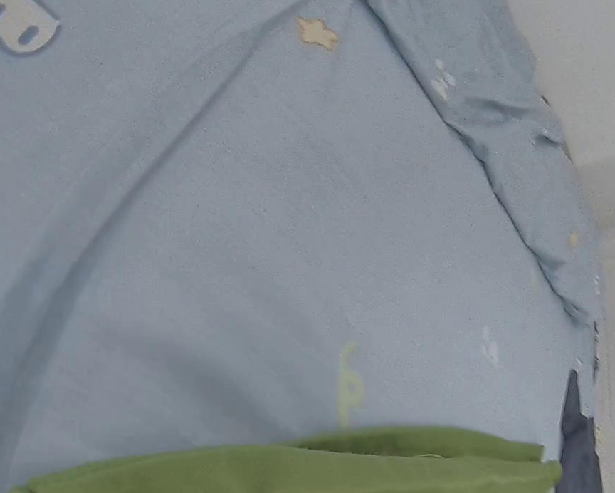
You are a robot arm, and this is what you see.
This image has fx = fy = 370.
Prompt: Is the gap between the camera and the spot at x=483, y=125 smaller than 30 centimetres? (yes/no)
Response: no

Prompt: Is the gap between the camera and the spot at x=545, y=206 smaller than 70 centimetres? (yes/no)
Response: yes

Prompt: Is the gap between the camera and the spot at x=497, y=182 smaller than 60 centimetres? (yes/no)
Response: yes

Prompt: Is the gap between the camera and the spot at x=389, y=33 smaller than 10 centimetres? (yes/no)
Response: no

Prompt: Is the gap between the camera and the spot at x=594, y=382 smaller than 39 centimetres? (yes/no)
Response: no

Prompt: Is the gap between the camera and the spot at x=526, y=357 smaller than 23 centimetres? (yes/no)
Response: no

